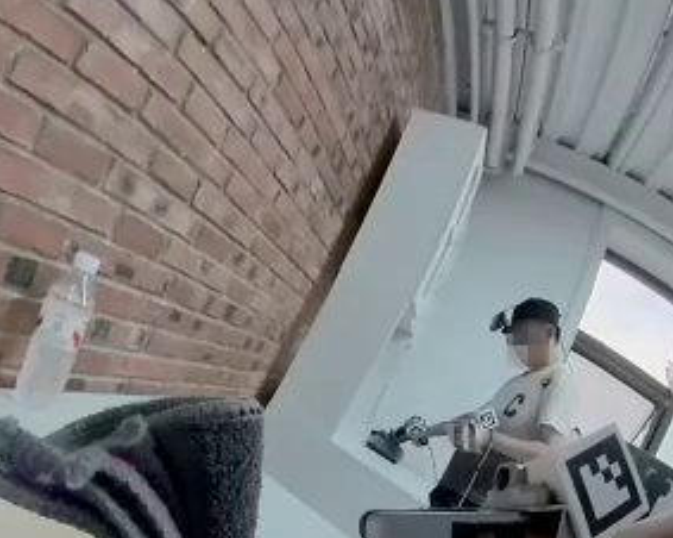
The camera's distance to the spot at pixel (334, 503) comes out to 100.8 cm.
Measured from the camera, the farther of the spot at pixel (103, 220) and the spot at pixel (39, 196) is the spot at pixel (103, 220).
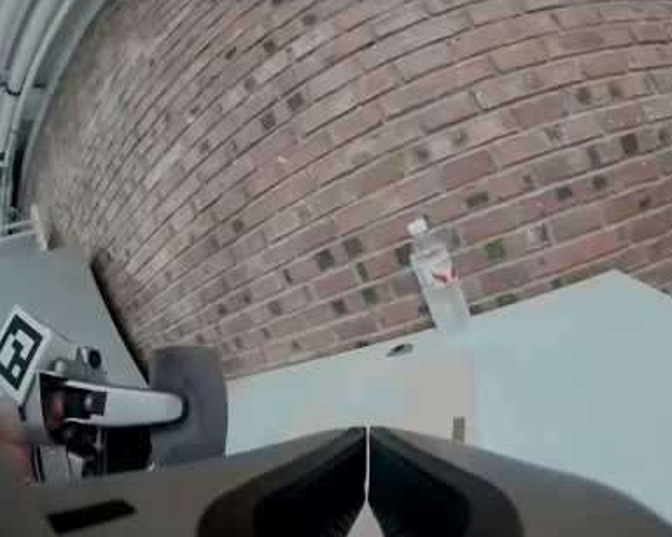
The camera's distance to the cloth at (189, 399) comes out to 19.4 cm.
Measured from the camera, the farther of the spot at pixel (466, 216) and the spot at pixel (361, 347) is the spot at pixel (361, 347).
